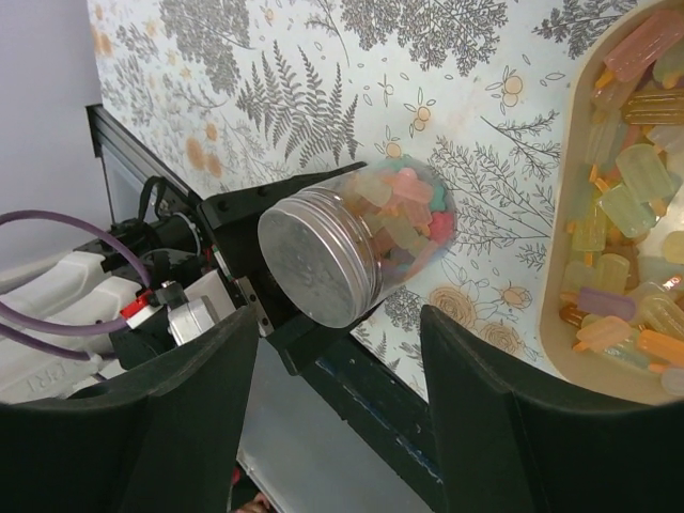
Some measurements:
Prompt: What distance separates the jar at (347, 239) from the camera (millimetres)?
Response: The camera is 228 mm from the jar at (347, 239).

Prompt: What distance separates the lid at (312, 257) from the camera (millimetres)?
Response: The camera is 242 mm from the lid at (312, 257).

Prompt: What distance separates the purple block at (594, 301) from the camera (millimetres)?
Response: The camera is 227 mm from the purple block at (594, 301).

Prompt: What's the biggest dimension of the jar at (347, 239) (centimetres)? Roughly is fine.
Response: My estimate is 13 cm.

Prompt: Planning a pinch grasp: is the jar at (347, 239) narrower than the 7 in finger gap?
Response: yes

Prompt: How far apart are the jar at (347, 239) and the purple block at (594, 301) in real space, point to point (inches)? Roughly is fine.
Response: I'd say 5 in.

